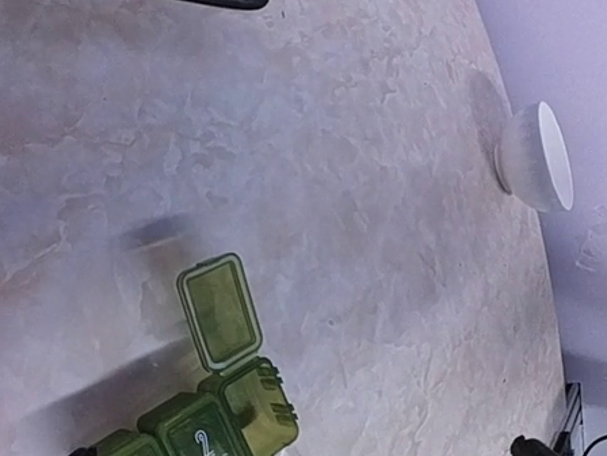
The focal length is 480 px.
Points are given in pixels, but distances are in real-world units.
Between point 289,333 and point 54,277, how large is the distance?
0.379ft

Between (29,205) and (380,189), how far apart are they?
0.215 metres

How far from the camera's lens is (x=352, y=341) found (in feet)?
0.856

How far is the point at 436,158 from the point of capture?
1.225 ft

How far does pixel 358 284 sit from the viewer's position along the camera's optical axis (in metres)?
0.273

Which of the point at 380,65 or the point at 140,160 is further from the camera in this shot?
the point at 380,65

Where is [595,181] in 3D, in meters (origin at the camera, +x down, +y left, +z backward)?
(-0.067, -0.406, -0.580)

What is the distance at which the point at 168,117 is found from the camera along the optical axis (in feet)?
0.650

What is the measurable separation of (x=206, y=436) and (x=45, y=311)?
71 mm

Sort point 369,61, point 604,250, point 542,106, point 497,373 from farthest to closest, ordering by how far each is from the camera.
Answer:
1. point 604,250
2. point 542,106
3. point 497,373
4. point 369,61

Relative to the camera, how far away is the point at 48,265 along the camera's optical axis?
0.151 m

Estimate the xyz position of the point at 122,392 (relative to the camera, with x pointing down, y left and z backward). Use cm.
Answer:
(6.1, 6.7, -16.2)

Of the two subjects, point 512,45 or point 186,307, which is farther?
point 512,45

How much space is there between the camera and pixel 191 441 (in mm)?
150

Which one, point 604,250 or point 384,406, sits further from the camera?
point 604,250

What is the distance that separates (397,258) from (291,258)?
0.314 feet

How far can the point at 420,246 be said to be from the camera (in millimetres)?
331

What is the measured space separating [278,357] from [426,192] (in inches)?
7.39

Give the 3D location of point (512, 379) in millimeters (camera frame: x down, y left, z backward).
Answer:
(150, -209, -431)

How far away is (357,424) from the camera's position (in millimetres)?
252

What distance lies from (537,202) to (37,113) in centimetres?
44.6

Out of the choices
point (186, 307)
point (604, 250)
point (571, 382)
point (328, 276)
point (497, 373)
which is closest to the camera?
point (186, 307)

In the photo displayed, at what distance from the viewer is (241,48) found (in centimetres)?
23.7
